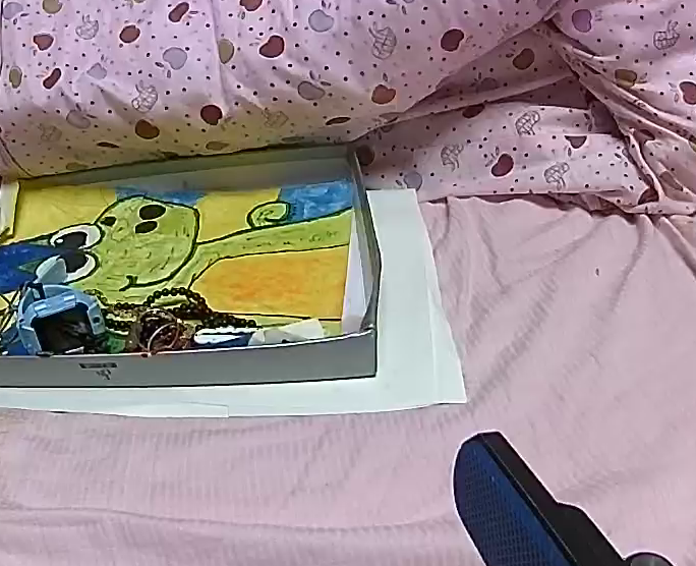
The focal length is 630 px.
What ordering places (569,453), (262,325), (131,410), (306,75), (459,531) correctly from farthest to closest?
1. (306,75)
2. (262,325)
3. (131,410)
4. (569,453)
5. (459,531)

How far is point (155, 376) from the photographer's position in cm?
34.8

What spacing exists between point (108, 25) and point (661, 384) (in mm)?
483

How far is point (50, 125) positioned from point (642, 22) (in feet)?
1.57

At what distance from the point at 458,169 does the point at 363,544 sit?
1.137ft

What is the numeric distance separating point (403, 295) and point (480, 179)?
6.03 inches

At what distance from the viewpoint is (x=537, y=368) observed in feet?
1.13

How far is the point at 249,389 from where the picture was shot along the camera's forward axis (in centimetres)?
35.5

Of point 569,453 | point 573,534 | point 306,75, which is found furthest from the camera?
point 306,75

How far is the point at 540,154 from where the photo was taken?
1.611 ft

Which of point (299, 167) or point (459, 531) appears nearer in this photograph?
point (459, 531)

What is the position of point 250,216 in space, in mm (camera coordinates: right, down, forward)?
(-79, -55, 507)

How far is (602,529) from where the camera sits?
251 mm

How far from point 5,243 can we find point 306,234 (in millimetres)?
271

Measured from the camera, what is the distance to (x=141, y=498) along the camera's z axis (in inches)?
11.33

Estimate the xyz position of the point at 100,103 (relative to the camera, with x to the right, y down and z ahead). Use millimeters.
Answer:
(-190, -142, 449)

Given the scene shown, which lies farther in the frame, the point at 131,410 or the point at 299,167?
the point at 299,167

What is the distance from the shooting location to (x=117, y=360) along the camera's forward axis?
0.34m

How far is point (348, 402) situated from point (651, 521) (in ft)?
0.58

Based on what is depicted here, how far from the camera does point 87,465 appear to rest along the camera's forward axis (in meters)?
0.30

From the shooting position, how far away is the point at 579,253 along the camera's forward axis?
1.401 ft

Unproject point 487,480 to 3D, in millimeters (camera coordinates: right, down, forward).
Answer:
(26, 34, 105)

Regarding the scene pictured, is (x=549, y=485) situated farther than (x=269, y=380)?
No
